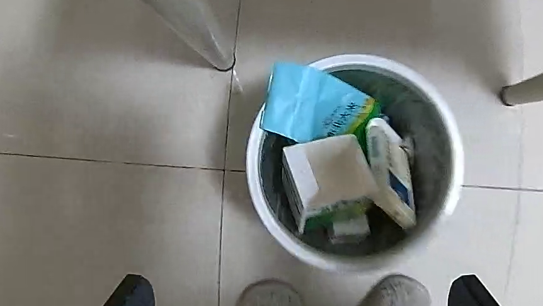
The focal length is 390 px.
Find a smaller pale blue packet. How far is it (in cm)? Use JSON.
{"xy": [307, 106], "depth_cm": 42.2}
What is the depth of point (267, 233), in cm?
68.7
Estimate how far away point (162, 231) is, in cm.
67.5
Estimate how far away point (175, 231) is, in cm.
67.6
